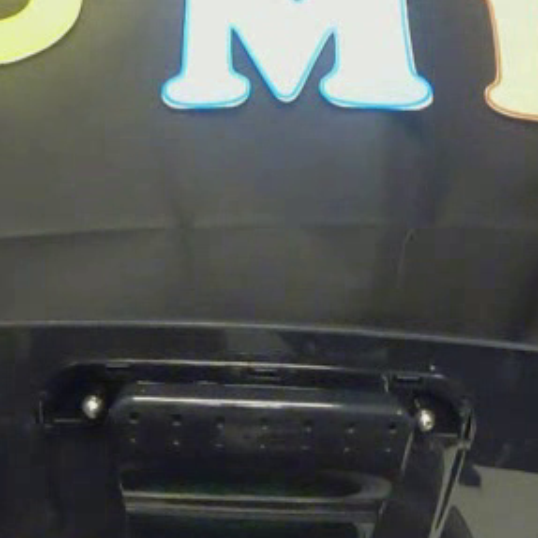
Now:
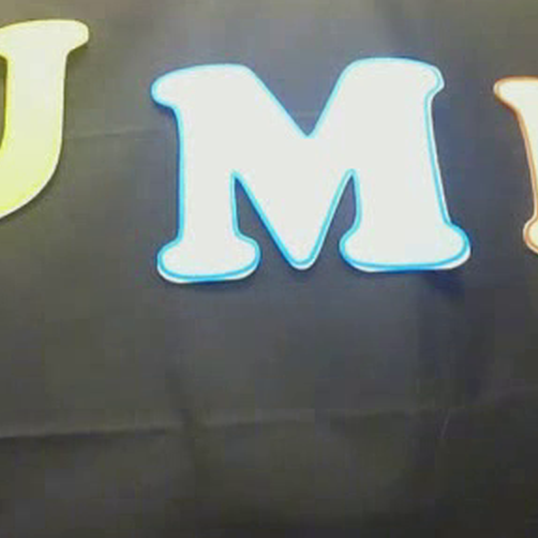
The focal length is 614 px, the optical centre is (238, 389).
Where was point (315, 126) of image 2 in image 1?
out of view
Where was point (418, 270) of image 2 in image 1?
[387, 110]
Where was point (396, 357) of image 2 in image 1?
[364, 183]
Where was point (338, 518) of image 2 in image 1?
[308, 320]
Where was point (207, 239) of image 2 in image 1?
[205, 75]
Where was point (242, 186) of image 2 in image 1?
[238, 36]
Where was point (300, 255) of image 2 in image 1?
[285, 91]
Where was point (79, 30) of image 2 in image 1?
out of view
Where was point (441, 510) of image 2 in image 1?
[400, 322]
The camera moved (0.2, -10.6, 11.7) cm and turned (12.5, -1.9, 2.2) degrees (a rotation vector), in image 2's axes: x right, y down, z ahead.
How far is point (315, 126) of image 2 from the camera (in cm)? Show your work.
Same point in image 1: out of view, so can't triangulate
Depth ≈ 64.9 cm
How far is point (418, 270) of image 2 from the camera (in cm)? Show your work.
Same point in image 1: (387, 110)
Lens distortion: too large to triangulate
Depth ≈ 67.9 cm
